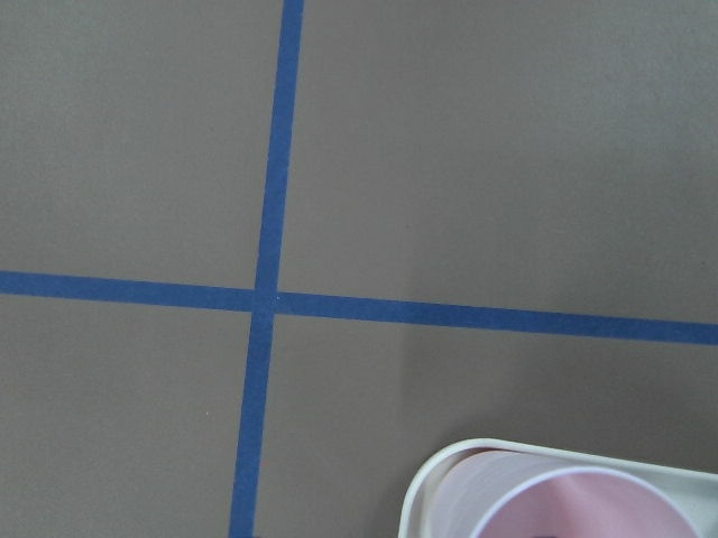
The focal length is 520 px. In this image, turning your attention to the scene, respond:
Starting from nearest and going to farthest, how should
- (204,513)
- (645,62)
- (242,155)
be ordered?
1. (204,513)
2. (242,155)
3. (645,62)

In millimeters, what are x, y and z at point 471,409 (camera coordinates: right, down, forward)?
(49, 60, 229)

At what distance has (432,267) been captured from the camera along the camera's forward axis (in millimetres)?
238

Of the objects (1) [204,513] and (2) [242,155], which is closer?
(1) [204,513]

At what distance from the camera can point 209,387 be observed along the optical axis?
22.4 cm

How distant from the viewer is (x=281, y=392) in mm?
225

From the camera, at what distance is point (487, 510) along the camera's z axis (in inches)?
6.17

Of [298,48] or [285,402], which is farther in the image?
[298,48]

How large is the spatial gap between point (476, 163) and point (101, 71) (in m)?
0.180

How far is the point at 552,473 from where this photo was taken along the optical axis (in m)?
0.163

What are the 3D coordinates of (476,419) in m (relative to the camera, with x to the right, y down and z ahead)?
(0.051, 0.065, 0.229)

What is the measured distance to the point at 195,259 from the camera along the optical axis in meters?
0.232

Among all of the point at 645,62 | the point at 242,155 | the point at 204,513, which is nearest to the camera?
the point at 204,513

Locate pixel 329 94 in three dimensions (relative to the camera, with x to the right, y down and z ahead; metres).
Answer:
(-0.014, -0.084, 0.248)

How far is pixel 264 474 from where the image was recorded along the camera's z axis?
0.721ft

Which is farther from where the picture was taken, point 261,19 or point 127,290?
point 261,19

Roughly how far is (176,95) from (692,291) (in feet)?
0.848

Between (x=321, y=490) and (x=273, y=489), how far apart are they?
0.066 ft

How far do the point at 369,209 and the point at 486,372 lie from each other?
91 mm

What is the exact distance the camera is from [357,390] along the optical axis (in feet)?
0.746

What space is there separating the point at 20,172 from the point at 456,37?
21.3 cm

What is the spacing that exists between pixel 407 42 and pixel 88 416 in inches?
8.82

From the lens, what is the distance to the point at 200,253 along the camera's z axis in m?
0.232
